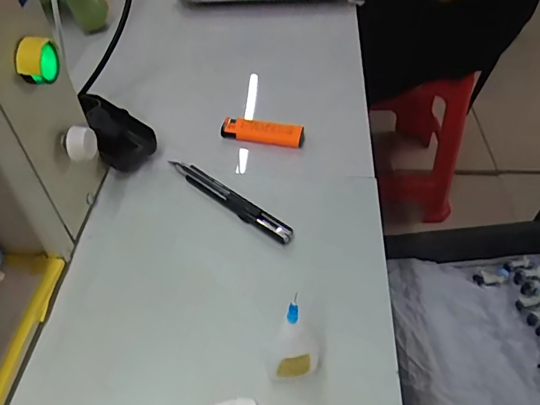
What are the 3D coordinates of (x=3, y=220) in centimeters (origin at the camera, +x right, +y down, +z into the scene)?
(-19.1, 1.3, 33.4)

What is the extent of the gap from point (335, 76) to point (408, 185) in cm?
66.6

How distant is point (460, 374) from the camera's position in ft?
2.598

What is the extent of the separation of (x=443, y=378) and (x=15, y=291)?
0.685 m

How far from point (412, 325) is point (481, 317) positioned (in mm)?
136

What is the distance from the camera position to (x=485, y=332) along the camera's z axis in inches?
33.61

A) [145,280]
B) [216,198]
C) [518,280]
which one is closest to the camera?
[145,280]

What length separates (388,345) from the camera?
1.099 ft

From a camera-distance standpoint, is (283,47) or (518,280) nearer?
(283,47)

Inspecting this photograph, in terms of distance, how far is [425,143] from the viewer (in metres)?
1.557

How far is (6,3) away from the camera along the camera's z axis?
28.7 centimetres

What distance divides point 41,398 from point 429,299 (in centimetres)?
72.6

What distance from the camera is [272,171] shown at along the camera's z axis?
1.506 ft

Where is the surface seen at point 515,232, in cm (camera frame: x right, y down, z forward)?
(46.1, 5.7, 90.4)

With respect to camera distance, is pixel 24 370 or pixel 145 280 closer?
pixel 24 370

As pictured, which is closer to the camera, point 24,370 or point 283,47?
point 24,370

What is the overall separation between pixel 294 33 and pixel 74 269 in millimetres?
415

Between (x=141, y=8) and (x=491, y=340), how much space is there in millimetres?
782

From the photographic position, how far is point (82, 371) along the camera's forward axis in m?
0.317

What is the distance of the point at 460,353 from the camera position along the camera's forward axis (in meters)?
0.821

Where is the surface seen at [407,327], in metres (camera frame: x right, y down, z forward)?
(0.240, 0.219, 0.838)

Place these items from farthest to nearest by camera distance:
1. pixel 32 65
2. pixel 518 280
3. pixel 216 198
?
pixel 518 280, pixel 216 198, pixel 32 65

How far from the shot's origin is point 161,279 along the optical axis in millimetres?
369
